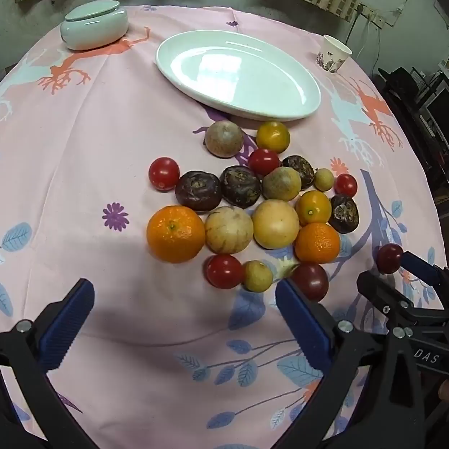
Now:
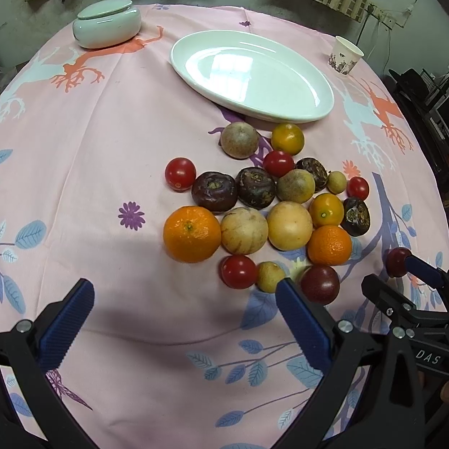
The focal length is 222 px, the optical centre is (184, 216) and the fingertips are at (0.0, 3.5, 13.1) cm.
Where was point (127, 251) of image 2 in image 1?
[111, 252]
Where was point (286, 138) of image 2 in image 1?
[271, 136]
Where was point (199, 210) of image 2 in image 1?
[181, 209]
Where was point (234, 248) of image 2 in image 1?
[218, 247]
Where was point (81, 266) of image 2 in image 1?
[67, 268]
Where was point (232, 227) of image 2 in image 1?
[217, 226]
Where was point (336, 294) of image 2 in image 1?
[325, 292]
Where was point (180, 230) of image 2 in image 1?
[163, 229]
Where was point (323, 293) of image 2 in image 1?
[311, 291]
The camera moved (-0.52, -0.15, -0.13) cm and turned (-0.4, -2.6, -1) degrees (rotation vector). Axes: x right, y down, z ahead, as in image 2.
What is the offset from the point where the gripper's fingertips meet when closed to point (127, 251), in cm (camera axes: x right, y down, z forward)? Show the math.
Same point in image 1: (111, 252)
Lens distortion: small
Corrected for the turn = (111, 252) rotated by (0.4, 2.6, 1) degrees = (121, 249)
Parallax in x = 121 − 127 = -6 px, too small to triangulate
Depth ≈ 18.8 cm
Right of the camera ≈ -5.0 cm
Down from the camera ≈ 3.0 cm
Offset = (right, down, depth) − fingertips = (-5.0, 3.0, 18.8) − (0.0, 3.5, 13.1) = (-5.0, -0.5, 5.7) cm
Would closing now pinch that exact spot? no
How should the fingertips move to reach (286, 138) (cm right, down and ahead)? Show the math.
Same point in image 1: (271, 136)
Lens distortion: too large to triangulate
Depth ≈ 20.7 cm
Right of the camera ≈ 10.8 cm
Down from the camera ≈ -8.3 cm
Offset = (right, down, depth) − fingertips = (10.8, -8.3, 20.7) − (0.0, 3.5, 13.1) = (10.8, -11.8, 7.6) cm
Would closing now pinch that exact spot? no
